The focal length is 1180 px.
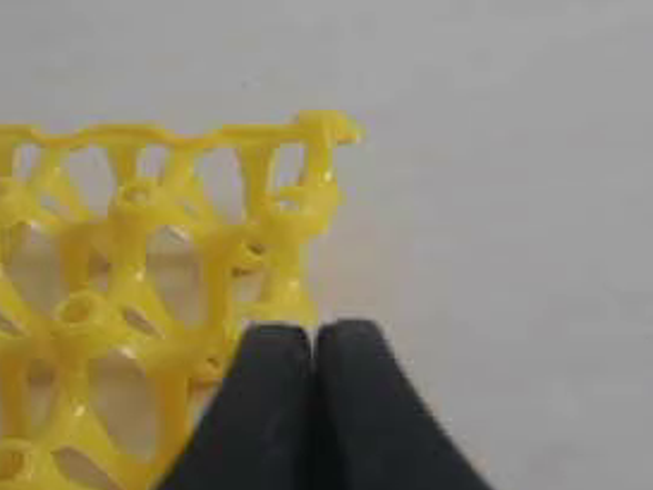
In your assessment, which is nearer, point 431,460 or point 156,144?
point 431,460

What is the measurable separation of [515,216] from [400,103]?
7.5 cm

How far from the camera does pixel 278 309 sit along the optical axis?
340mm

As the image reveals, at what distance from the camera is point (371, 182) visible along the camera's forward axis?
0.41 metres

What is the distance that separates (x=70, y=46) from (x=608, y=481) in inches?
11.94

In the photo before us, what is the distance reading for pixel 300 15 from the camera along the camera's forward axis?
495mm

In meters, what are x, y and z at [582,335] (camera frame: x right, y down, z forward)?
(0.074, 0.026, 0.350)

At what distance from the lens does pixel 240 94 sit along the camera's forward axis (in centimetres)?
45.9

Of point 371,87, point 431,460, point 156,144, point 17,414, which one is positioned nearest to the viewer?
point 431,460

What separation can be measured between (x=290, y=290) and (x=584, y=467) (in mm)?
92

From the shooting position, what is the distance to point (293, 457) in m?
0.09

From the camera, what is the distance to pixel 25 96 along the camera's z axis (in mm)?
482

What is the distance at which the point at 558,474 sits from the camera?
320 mm

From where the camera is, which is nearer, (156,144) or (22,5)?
(156,144)

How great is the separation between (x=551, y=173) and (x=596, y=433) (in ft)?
0.34

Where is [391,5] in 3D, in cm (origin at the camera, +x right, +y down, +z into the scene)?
(2.8, -10.1, 49.0)

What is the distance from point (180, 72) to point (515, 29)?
13.7cm

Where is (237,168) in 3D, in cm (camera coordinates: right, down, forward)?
(-3.1, -2.7, 41.7)

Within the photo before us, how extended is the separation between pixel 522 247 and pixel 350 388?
283 millimetres

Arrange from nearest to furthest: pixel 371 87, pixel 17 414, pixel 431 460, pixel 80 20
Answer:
1. pixel 431 460
2. pixel 17 414
3. pixel 371 87
4. pixel 80 20

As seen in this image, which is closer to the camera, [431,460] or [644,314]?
[431,460]

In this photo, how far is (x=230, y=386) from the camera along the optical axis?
0.339ft

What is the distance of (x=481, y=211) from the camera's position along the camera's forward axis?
39.3 cm
